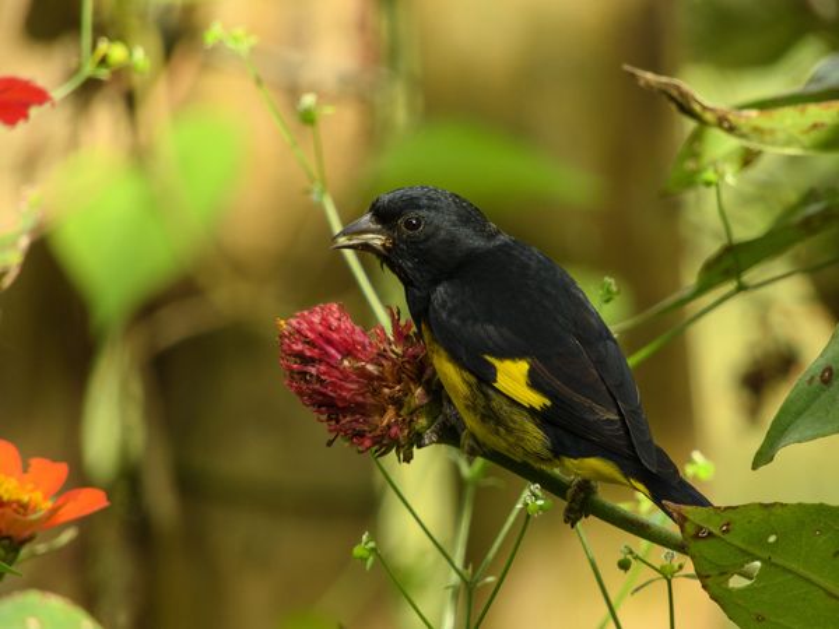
- nearer the camera? the green leaf at (478, 165) or the green stem at (319, 192)
= green stem
- How far away does the bird perched on branch at (515, 343) sit from the point where this was shot in millimeters? Just the number.
= 488
- Can you tell how much farther the camera is from pixel (464, 70) than from the thin branch at (593, 503) in millimeters? Just the number.
= 282
- Which sits closer to the camera, pixel (120, 285) or pixel (193, 392), in this frame?
= pixel (120, 285)
- Depth to pixel (646, 473), please. In millimeters, please. Just the number.
= 470
- How far are the green stem at (319, 192) and the thin branch at (593, 503) from each other in millimeters? Just the number.
= 113
